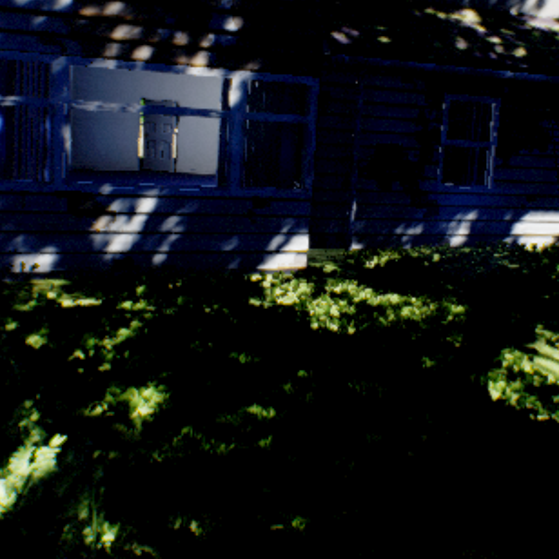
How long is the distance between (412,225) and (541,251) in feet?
7.24

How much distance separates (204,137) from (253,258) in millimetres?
11194

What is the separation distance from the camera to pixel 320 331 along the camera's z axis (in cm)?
622

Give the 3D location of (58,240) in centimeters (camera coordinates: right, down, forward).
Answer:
(-262, -52, 731)

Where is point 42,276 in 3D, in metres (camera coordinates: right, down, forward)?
(-2.84, -0.09, 7.50)

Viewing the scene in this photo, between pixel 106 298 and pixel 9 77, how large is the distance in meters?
2.94

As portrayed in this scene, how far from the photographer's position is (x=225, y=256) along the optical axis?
25.4 feet

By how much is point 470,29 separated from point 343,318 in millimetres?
4961

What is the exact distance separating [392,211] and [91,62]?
4.98 m

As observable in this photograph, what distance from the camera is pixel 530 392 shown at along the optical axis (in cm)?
514

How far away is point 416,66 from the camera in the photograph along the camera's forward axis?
7.18 m

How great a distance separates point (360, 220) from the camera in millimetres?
9174

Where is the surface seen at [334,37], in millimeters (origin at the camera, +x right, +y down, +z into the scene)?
(726, -3205, 7241)

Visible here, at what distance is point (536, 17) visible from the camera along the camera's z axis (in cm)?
868

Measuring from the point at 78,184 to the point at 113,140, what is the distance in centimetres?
1111

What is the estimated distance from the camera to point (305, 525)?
3724 mm

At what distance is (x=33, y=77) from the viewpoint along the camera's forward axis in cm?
704

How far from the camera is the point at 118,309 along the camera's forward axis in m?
6.32
